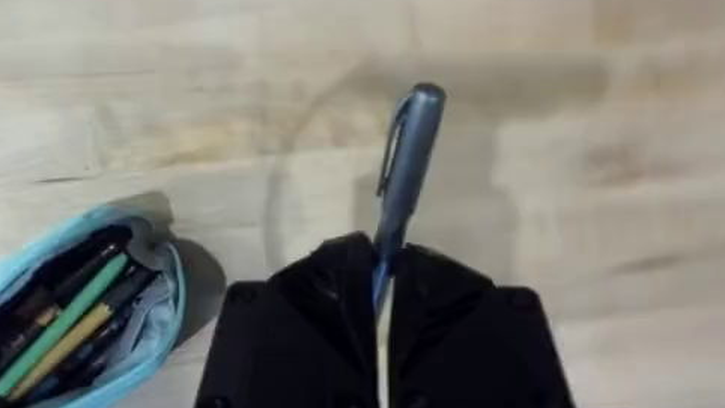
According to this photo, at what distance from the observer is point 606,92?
370 millimetres

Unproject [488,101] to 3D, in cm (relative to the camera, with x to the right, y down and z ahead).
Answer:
(8.5, -6.9, 37.0)

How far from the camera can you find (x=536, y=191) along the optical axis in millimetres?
376

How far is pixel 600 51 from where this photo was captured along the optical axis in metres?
0.368

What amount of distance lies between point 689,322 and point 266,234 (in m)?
0.307

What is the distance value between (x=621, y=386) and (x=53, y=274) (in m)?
0.391

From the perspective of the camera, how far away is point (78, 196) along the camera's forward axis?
0.371 metres

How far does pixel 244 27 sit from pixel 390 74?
99 millimetres

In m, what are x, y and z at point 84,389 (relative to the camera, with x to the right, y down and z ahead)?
(-0.162, 0.108, 0.323)

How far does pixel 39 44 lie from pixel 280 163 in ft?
0.559

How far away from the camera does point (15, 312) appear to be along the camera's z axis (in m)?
0.344

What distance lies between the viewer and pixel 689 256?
38.2 centimetres

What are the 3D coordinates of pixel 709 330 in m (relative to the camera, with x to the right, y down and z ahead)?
(0.250, 0.091, 0.387)

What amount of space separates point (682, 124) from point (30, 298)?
0.441 meters

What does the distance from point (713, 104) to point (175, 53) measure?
364 millimetres

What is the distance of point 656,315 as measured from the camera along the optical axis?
1.264ft

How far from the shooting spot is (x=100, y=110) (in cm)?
36.6

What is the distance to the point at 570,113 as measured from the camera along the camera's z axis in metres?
0.371
